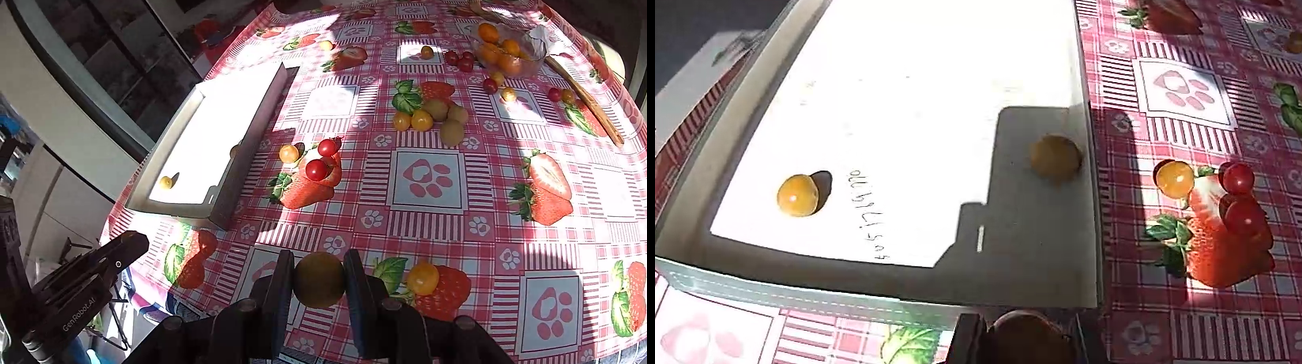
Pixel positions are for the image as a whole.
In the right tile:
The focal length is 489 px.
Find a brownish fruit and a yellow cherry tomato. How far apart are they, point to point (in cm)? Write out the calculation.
Brownish fruit: pixel (1055, 157), depth ≈ 25.4 cm
Yellow cherry tomato: pixel (799, 194), depth ≈ 22.0 cm
Difference across the image ≈ 12.8 cm
Depth difference = 25.4 - 22.0 = 3.4 cm
Distance = √(difference across the image² + depth difference²) = √(12.8² + 3.4²) = 13.2 cm
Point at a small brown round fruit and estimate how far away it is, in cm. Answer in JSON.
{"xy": [1030, 354], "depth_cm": 10.8}
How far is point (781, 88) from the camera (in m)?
0.29
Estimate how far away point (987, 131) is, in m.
0.28
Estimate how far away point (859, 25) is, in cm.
34.3
